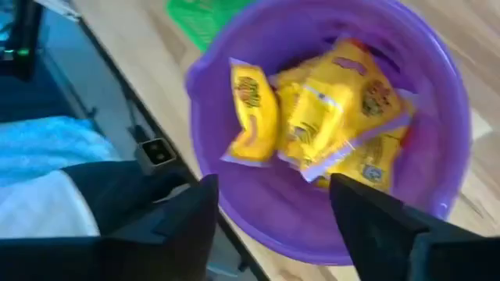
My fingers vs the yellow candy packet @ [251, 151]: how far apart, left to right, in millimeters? To be in line with the yellow candy packet @ [251, 151], the fingertips should slide 13 mm left.
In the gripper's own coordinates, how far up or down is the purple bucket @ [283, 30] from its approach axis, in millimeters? The TCP, moving up or down in gripper coordinates to center on the purple bucket @ [283, 30], needs to go 65 mm up.
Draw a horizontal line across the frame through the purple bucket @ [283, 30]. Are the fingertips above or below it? In the frame, the fingertips are below the purple bucket @ [283, 30].
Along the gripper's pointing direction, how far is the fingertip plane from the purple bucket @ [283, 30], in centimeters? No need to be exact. Moving straight along its axis, the tool tip reaches the level of the purple bucket @ [283, 30] after 8 cm.
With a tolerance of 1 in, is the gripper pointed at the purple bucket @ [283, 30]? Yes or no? no
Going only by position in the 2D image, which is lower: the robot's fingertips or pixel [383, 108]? In the 2D image, the robot's fingertips appear lower than pixel [383, 108].
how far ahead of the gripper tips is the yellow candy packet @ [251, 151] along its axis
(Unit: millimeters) Along the gripper's pointing direction, the yellow candy packet @ [251, 151] lies ahead of the fingertips by 79 mm.
